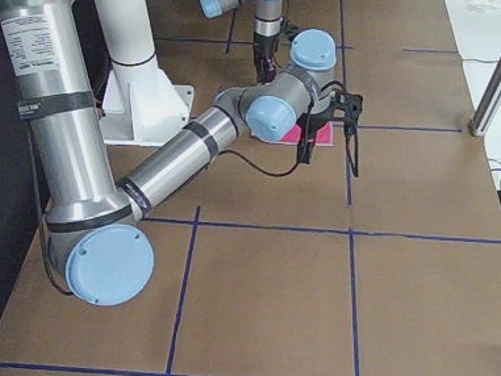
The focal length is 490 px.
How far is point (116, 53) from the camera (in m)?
1.250
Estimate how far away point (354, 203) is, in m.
1.298
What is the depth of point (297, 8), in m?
1.850
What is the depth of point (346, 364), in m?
1.038
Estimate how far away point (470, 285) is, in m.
1.152
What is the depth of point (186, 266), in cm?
118.3
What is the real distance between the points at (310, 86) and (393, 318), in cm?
56.5
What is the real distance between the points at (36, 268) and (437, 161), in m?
1.105
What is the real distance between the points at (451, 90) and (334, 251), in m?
0.765
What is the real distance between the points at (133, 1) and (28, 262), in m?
0.668
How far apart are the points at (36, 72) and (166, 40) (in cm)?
124.0
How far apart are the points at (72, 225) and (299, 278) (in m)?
0.637
